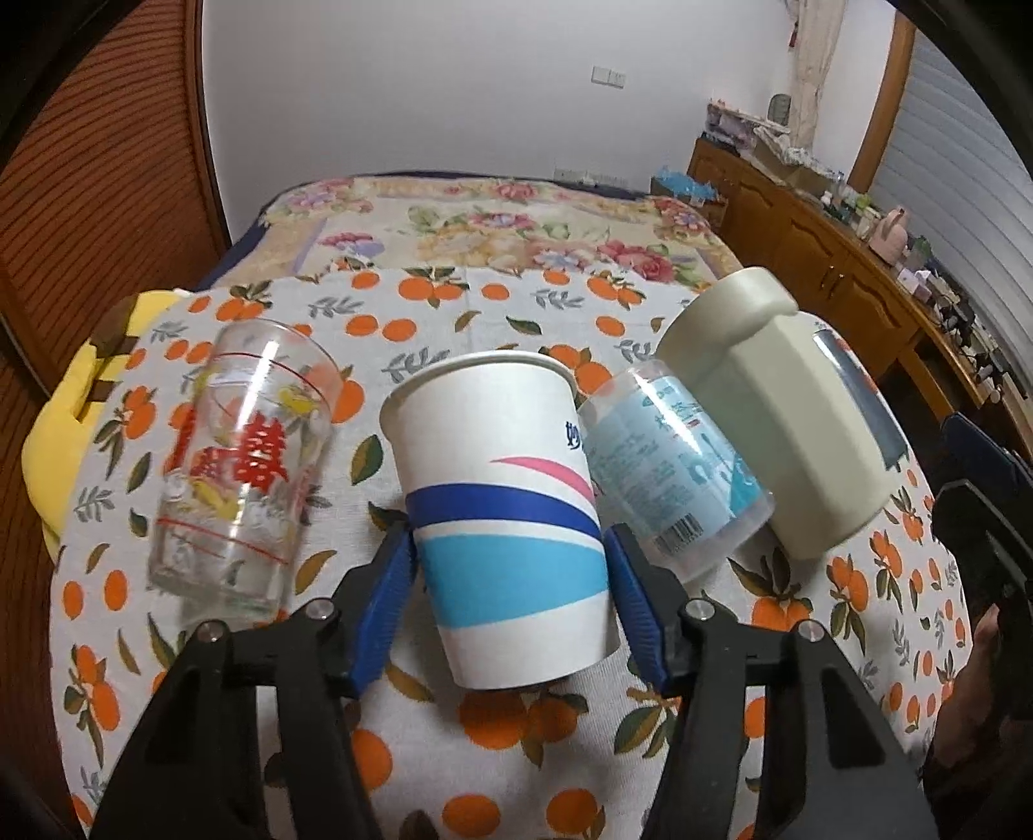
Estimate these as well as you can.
Q1. is the orange-print cloth at (565, 759) down or up from the white paper cup in the photo? one word answer
A1. down

Q2. Is the white paper cup too broad to fit between fingers with a 23mm opening? (Y/N)
A2. Y

